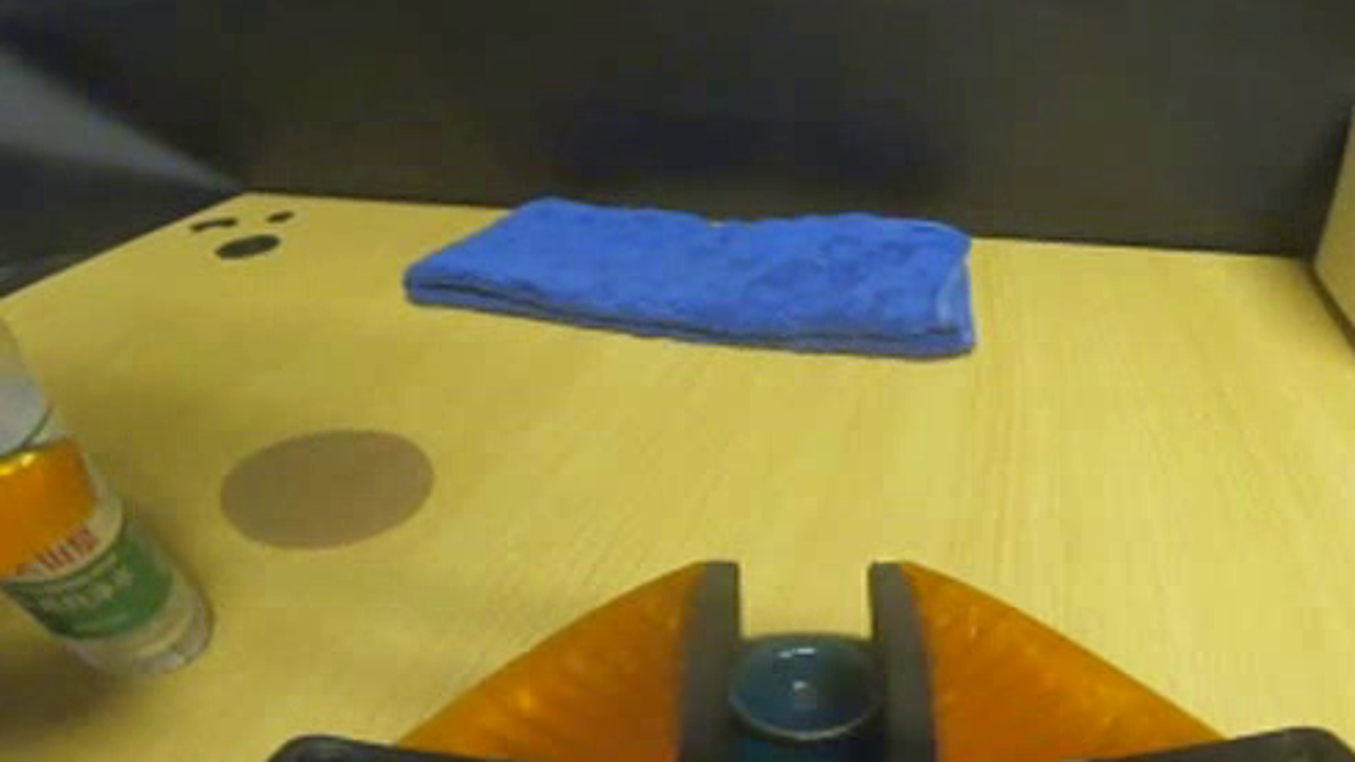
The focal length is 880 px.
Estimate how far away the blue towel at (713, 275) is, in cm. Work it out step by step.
Actual size ≈ 36.0 cm
Edge pixels: (424, 258), (970, 292)
Apparent size = √((970 - 424)² + (292 - 258)²) = 547 px
Depth = focal length · actual size / apparent size = 880 · 36.0 / 547 = 57.9 cm
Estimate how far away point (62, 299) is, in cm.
51.1
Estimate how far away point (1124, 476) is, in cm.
38.3
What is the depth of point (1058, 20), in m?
0.558
